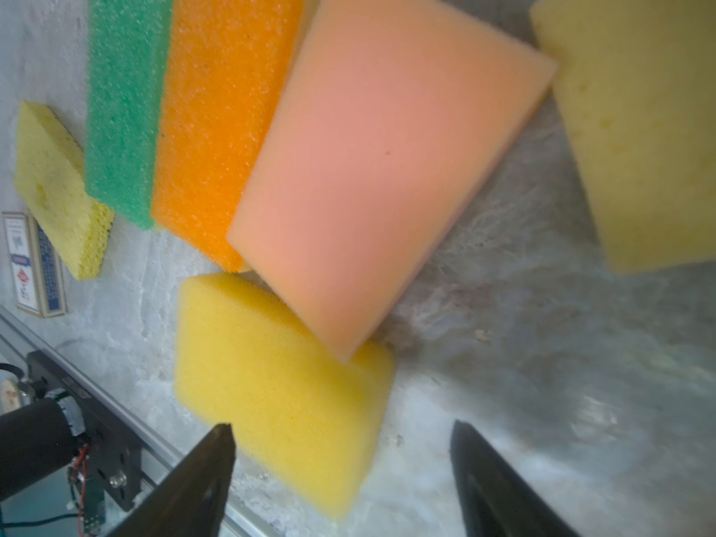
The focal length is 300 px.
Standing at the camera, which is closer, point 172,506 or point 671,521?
point 172,506

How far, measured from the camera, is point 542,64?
74mm

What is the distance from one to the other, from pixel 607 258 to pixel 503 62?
5.3cm

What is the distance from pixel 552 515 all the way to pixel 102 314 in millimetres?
309

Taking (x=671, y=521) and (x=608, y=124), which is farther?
(x=671, y=521)

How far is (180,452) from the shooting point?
0.217 metres

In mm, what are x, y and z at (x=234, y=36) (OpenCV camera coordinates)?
(-51, -89, 121)

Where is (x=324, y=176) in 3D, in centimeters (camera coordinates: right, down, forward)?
(-1.2, -2.9, 10.1)

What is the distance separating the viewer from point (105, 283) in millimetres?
231

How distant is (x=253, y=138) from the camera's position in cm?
12.4

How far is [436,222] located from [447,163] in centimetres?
1.5

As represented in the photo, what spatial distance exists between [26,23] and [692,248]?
42.2 cm

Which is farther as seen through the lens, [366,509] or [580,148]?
[366,509]

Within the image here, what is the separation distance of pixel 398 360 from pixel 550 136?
9.4 centimetres

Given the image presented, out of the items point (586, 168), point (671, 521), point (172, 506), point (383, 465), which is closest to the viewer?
point (172, 506)

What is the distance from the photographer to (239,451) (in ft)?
0.611

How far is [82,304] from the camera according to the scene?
0.253 m

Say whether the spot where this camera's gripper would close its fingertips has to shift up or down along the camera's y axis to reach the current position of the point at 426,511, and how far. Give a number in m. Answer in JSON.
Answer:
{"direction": "down", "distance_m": 0.051}

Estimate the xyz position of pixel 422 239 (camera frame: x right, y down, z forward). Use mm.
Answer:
(19, -8, 90)

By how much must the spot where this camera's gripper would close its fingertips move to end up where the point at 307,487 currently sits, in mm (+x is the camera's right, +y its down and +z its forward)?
(-16, 39, 36)

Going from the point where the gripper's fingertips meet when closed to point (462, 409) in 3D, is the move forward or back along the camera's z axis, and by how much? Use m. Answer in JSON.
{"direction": "forward", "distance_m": 0.028}

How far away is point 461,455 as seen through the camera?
92 millimetres

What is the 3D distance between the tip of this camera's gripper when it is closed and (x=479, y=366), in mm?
59

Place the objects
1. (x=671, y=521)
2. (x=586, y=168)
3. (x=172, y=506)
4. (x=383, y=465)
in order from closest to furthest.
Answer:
(x=172, y=506)
(x=586, y=168)
(x=671, y=521)
(x=383, y=465)

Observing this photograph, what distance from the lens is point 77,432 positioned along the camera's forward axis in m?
0.259

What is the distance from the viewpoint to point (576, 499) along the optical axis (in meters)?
0.109

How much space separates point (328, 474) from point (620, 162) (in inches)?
5.37
